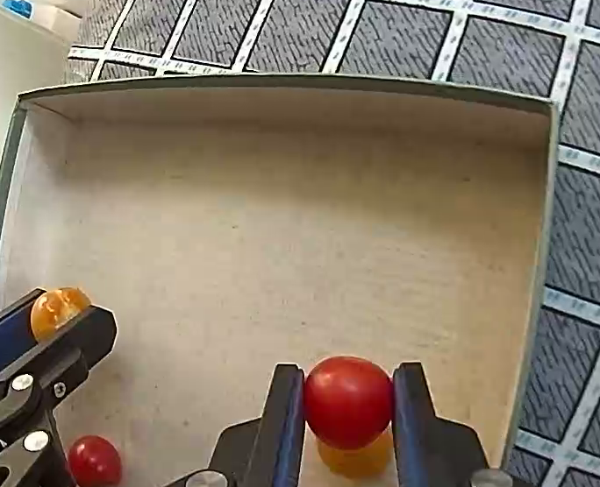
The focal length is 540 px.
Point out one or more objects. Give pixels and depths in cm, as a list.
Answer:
- glossy red cherry tomato [347, 403]: 10.7 cm

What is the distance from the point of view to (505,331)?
150 millimetres

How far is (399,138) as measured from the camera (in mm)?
167

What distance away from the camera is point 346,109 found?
161mm

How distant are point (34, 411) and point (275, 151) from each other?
11.7 centimetres

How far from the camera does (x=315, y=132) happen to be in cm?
18.1

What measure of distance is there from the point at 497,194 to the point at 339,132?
56 mm

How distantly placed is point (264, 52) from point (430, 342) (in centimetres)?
12.4

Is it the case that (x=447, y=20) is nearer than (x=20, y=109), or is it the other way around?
(x=447, y=20)

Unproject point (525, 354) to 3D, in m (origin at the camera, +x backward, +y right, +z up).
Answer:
(-0.117, 0.053, -0.026)

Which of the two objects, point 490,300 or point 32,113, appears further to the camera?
point 32,113

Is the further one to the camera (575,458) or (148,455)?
(148,455)

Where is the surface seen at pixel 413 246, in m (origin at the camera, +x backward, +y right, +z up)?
(-0.165, 0.035, -0.001)

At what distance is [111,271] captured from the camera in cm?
21.5

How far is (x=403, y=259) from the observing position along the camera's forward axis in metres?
0.166

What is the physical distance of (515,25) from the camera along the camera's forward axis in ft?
0.523

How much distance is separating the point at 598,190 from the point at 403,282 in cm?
6.7

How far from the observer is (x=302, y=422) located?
100mm
